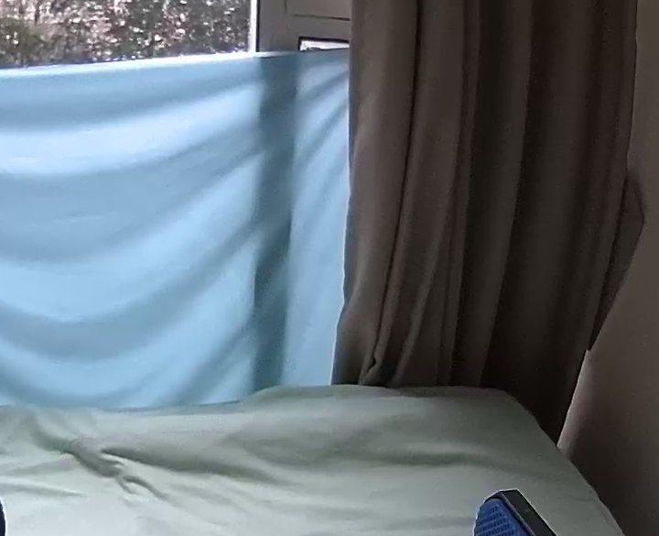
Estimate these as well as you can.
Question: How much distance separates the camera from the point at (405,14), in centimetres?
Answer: It's 73.6 cm away.

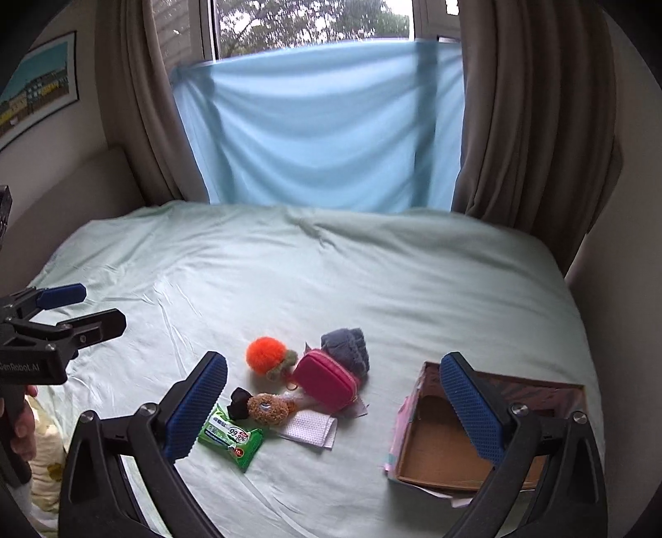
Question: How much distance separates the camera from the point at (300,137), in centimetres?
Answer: It's 82.4 cm away.

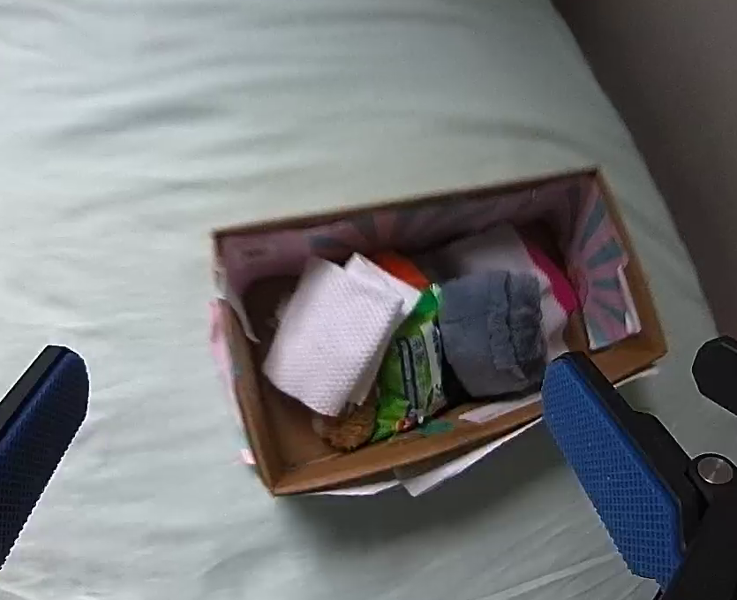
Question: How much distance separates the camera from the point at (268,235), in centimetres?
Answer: It's 31.8 cm away.

